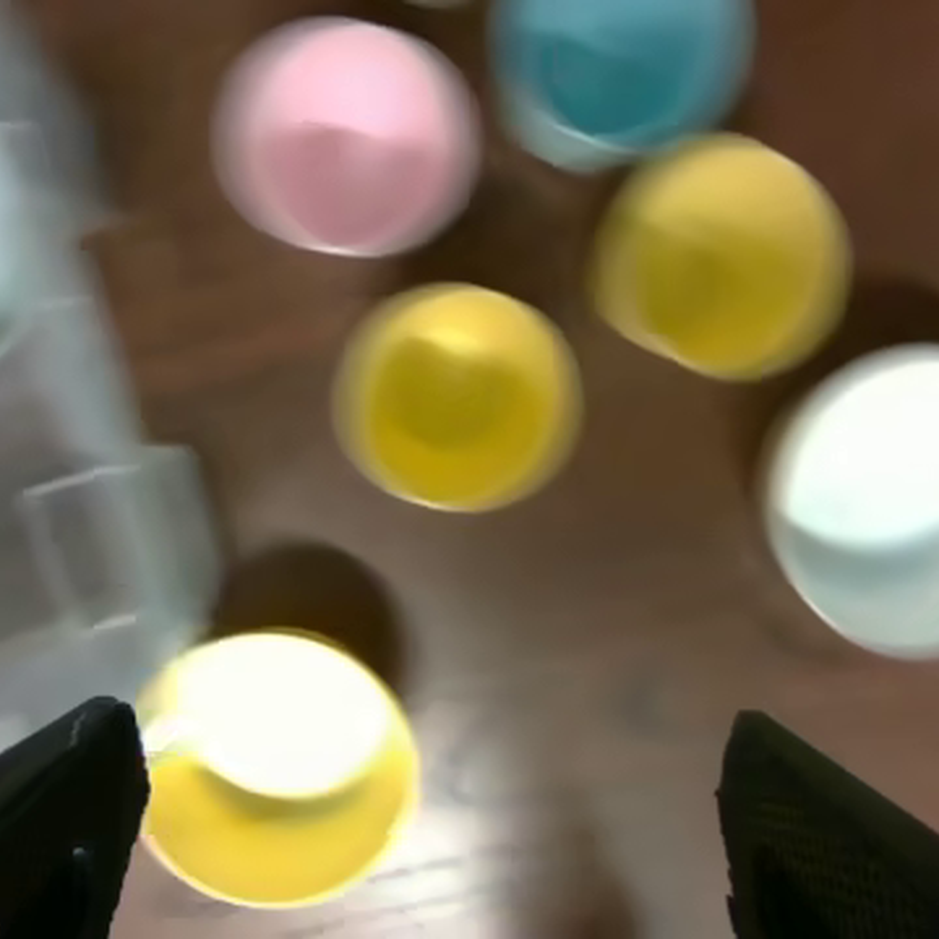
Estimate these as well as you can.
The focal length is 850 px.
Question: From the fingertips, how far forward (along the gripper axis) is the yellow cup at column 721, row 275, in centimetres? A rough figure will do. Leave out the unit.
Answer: 25

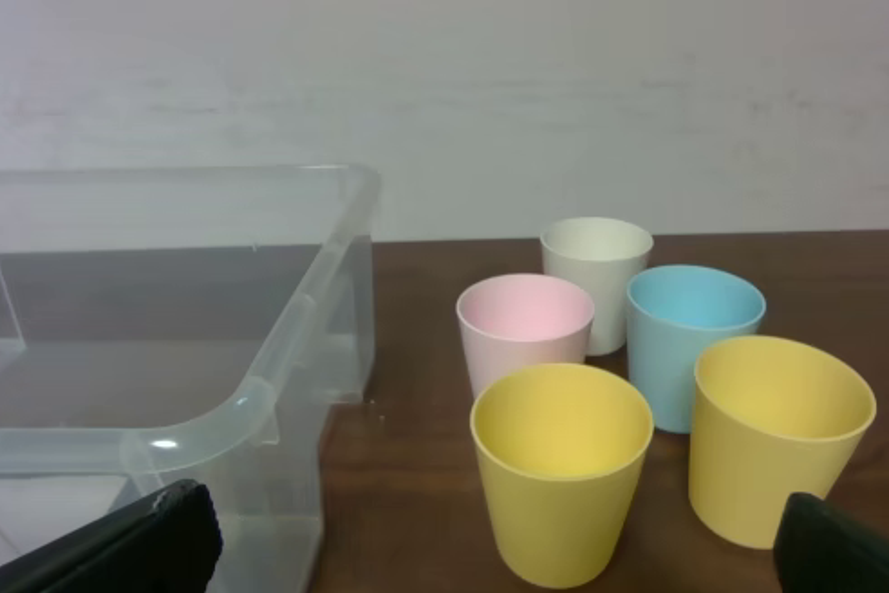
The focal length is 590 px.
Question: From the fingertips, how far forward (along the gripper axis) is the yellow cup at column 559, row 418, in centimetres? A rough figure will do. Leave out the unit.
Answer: 17

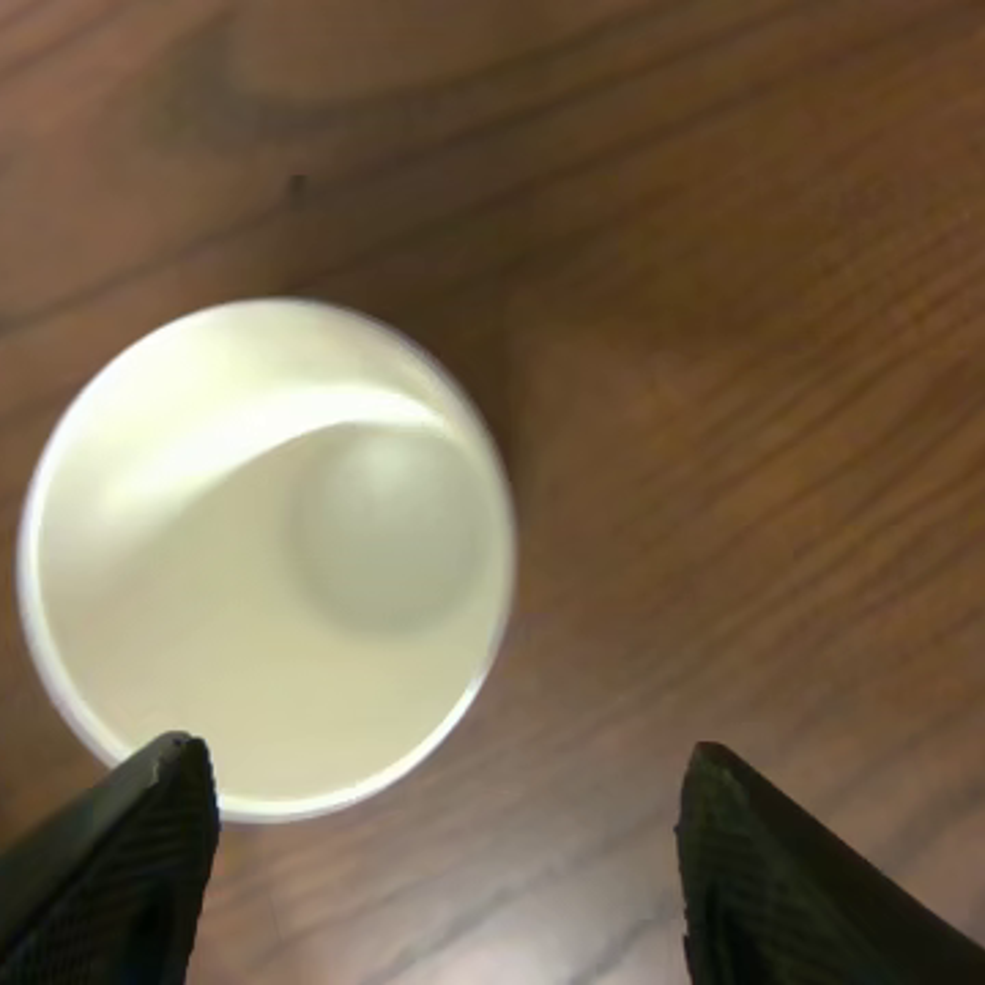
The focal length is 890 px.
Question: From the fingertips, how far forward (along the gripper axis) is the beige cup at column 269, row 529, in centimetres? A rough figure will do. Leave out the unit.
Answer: 11

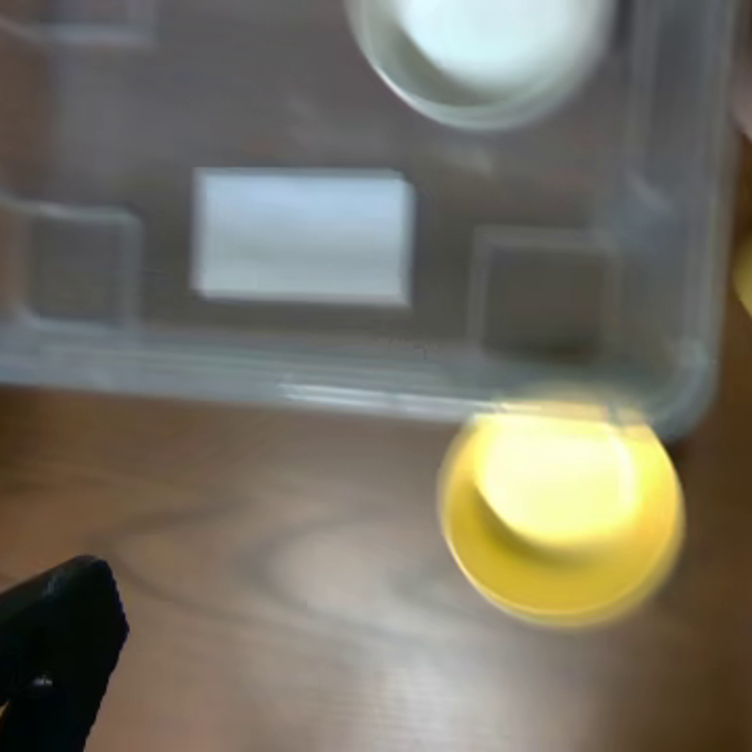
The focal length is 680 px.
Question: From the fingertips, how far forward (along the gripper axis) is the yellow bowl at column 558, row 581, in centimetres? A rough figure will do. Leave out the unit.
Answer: 22

